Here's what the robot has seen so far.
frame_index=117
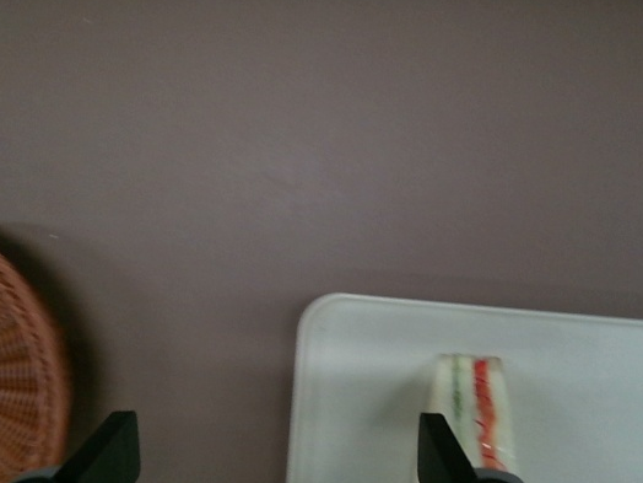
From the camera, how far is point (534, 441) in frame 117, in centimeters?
36.9
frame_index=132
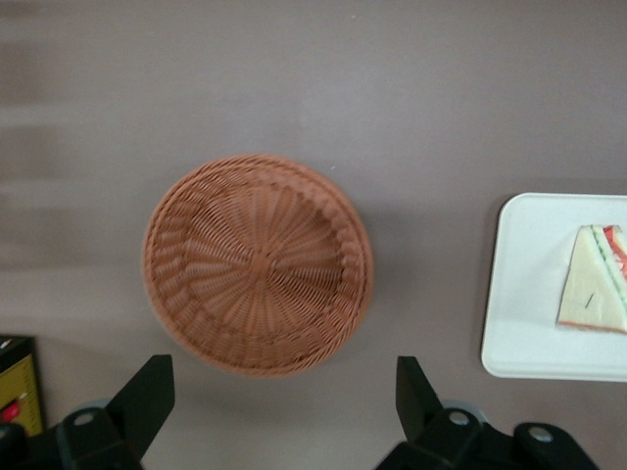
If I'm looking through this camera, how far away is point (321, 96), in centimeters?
48.3
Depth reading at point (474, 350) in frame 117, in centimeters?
37.3
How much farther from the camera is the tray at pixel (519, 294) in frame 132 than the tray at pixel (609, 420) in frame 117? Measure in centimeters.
16.3
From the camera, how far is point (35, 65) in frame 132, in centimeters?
48.9
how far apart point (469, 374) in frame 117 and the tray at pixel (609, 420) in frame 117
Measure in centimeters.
11.7
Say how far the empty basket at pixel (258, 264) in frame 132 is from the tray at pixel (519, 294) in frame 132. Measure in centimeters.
36.5
